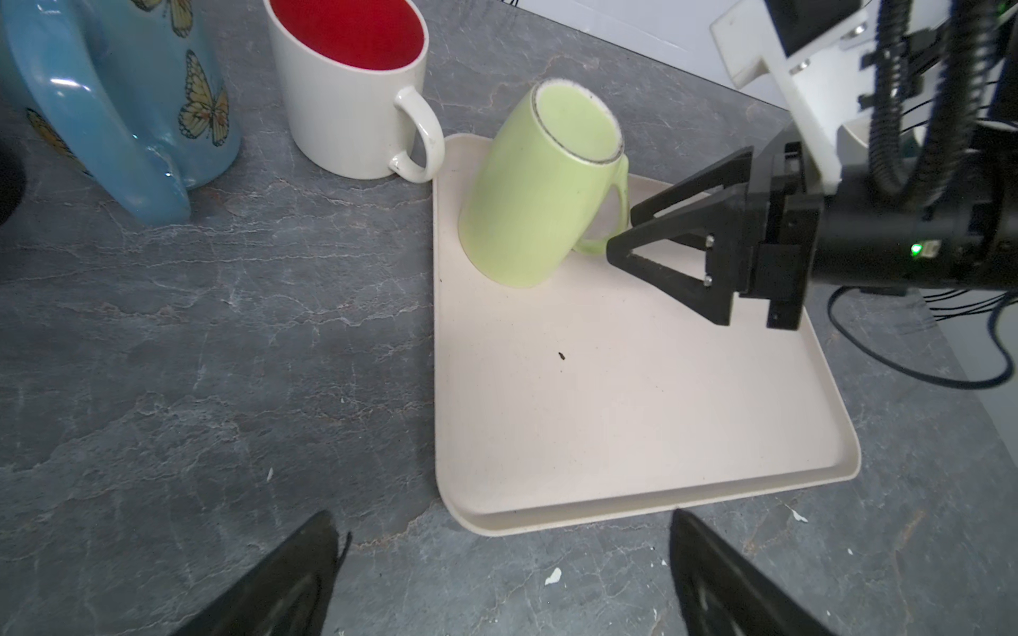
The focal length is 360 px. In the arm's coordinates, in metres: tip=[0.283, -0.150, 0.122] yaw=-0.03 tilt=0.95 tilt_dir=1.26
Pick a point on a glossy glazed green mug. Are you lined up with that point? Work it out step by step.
Glossy glazed green mug: at (529, 209)
Going straight down, the gripper lands at: (427, 507)
Error right in the picture ≈ 0.034 m
Error up in the picture ≈ 0.147 m
Picture right, in the arm's axes = (cos(yaw), sin(yaw)) = (cos(-0.03), sin(-0.03)) = (1.000, -0.030)
Picture up, in the arm's axes = (-sin(yaw), cos(yaw)) = (0.030, 1.000)
Move = error right · picture right + error up · picture up = 0.034 · (1.000, -0.030) + 0.147 · (0.030, 1.000) = (0.038, 0.146) m
Target = tip + move = (0.283, -0.150) + (0.038, 0.146) = (0.321, -0.004) m
Distance to move = √(0.038² + 0.146²) = 0.151 m
Lined up (within 0.02 m)? 0.151 ≥ 0.02, so no
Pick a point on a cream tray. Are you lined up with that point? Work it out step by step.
Cream tray: at (633, 419)
Going straight down, the gripper lands at: (427, 507)
Error right in the picture ≈ 0.144 m
Error up in the picture ≈ 0.052 m
Picture right, in the arm's axes = (cos(yaw), sin(yaw)) = (cos(-0.03), sin(-0.03)) = (1.000, -0.030)
Picture up, in the arm's axes = (-sin(yaw), cos(yaw)) = (0.030, 1.000)
Move = error right · picture right + error up · picture up = 0.144 · (1.000, -0.030) + 0.052 · (0.030, 1.000) = (0.146, 0.048) m
Target = tip + move = (0.283, -0.150) + (0.146, 0.048) = (0.429, -0.102) m
Distance to move = √(0.146² + 0.048²) = 0.154 m
Lined up (within 0.02 m)? 0.154 ≥ 0.02, so no
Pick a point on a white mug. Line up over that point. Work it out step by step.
White mug: at (341, 115)
Going straight down, the gripper lands at: (427, 507)
Error right in the picture ≈ -0.075 m
Error up in the picture ≈ 0.191 m
Picture right, in the arm's axes = (cos(yaw), sin(yaw)) = (cos(-0.03), sin(-0.03)) = (1.000, -0.030)
Picture up, in the arm's axes = (-sin(yaw), cos(yaw)) = (0.030, 1.000)
Move = error right · picture right + error up · picture up = -0.075 · (1.000, -0.030) + 0.191 · (0.030, 1.000) = (-0.069, 0.193) m
Target = tip + move = (0.283, -0.150) + (-0.069, 0.193) = (0.214, 0.043) m
Distance to move = √((-0.069)² + 0.193²) = 0.205 m
Already lined up (within 0.02 m)? 0.205 ≥ 0.02, so no
